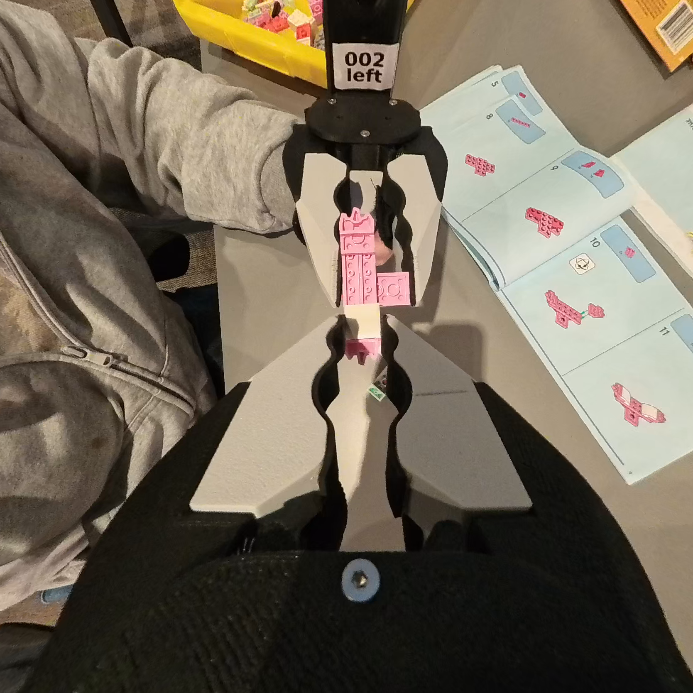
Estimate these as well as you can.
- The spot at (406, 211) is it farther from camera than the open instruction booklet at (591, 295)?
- No
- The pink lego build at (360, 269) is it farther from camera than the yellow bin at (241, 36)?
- No
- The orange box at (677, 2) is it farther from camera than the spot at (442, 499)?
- Yes
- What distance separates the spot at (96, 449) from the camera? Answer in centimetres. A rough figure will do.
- 28 centimetres
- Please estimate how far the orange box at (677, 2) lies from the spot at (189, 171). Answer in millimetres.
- 446 millimetres
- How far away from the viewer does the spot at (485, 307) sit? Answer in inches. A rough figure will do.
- 12 inches
